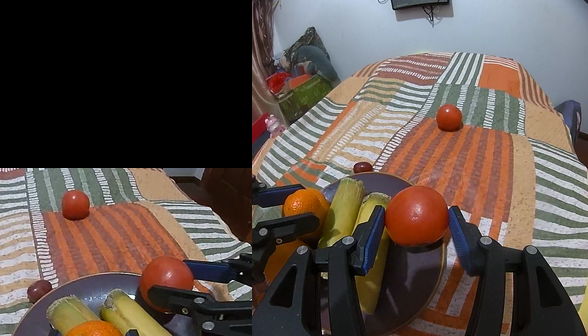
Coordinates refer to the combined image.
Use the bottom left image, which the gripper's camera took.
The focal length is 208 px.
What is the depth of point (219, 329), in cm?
9.3
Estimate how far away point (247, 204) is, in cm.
140.4
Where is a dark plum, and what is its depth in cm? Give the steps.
Pixel: (39, 288)
Edges: (28, 298), (48, 281)
Size in the image = sqrt((48 - 28)^2 + (298 - 281)^2) = 26 px
True size ≈ 2.7 cm
Distance from the camera = focal length * true size / size in the image = 208 * 2.7 / 26 = 21.6 cm
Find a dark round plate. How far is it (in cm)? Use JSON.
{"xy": [90, 286], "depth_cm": 21.1}
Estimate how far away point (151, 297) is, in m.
0.163
